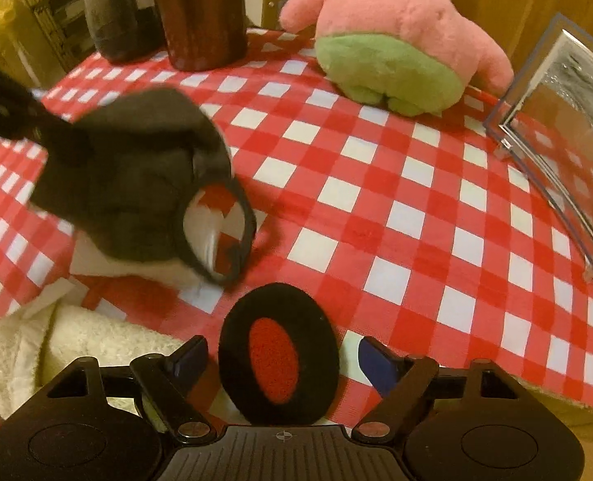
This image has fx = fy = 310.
| the checked tablecloth @ (407, 197) vs the cream fluffy towel @ (79, 337) farther | checked tablecloth |
| the surface at (38, 292) vs the brown metal flask @ (202, 25) farther | brown metal flask @ (202, 25) |
| the surface at (385, 30) vs the surface at (236, 26) farther | surface at (236, 26) |
| the surface at (464, 404) vs the surface at (333, 337) farther | surface at (333, 337) |
| lens-to-surface at (518, 312) distance (inches) | 7 |
| the checked tablecloth @ (407, 197) → the brown metal flask @ (202, 25) length (inches) | 12 |
| the cream fluffy towel @ (79, 337) / the surface at (385, 30) distance (inches) | 12 |
| camera-to-surface at (338, 242) distance (inches) | 8 |
